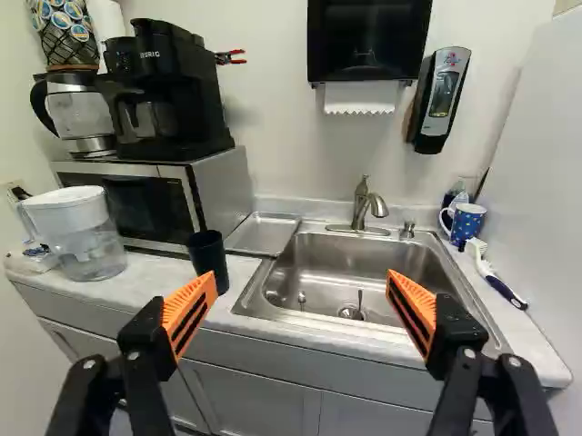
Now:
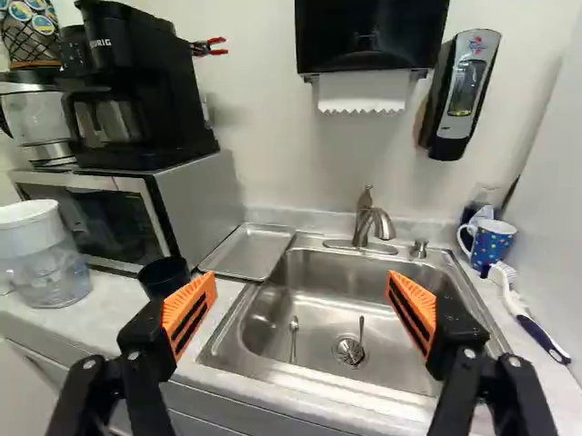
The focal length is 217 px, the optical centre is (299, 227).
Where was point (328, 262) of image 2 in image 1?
[330, 245]
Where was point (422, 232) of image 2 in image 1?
[410, 216]
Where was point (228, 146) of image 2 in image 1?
[242, 143]
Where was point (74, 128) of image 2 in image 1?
[117, 125]
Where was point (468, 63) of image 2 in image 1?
[445, 74]
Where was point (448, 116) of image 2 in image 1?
[430, 117]
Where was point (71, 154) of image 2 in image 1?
[108, 148]
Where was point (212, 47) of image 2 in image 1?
[232, 57]
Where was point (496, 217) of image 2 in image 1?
[470, 201]
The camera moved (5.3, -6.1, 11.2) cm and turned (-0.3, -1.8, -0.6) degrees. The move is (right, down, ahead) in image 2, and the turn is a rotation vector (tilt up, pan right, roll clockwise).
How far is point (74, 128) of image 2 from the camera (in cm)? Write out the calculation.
In image 1: (117, 125)
Lens distortion: too large to triangulate
Depth: about 50.9 cm
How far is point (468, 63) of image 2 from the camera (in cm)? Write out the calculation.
In image 1: (445, 74)
Lens distortion: too large to triangulate
Depth: about 49.4 cm
